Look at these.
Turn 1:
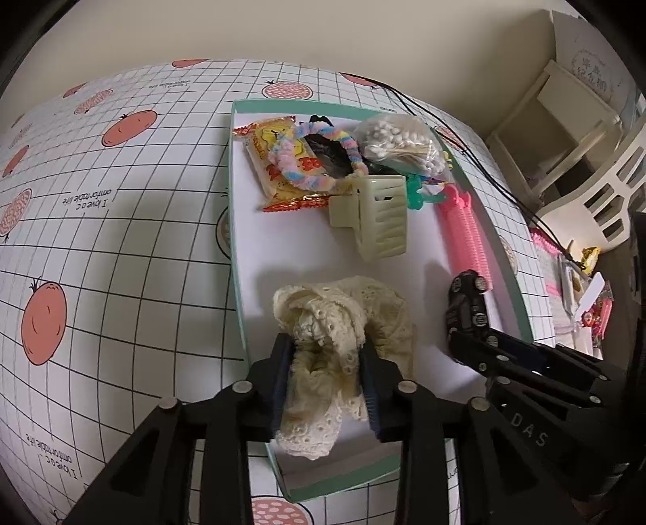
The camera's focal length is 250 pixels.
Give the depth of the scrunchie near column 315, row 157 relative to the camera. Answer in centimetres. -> 16.6
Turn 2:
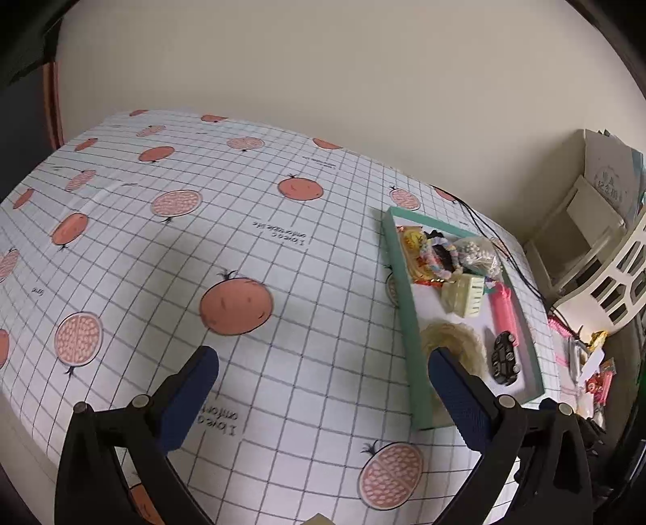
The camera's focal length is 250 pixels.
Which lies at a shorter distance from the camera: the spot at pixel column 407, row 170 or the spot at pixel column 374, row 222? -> spot at pixel column 374, row 222
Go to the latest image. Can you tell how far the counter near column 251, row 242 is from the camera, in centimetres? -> 27.1
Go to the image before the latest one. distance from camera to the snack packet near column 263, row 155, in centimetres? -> 15.9
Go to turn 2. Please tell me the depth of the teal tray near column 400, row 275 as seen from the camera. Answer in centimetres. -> 27.8
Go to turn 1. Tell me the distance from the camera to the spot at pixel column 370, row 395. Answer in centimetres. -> 8.4
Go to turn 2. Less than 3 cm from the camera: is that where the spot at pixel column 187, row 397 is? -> No
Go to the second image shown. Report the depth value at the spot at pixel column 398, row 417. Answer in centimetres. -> 19.5
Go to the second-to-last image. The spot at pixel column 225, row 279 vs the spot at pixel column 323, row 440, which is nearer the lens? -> spot at pixel column 323, row 440
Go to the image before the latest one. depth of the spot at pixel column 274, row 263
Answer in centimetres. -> 15.5
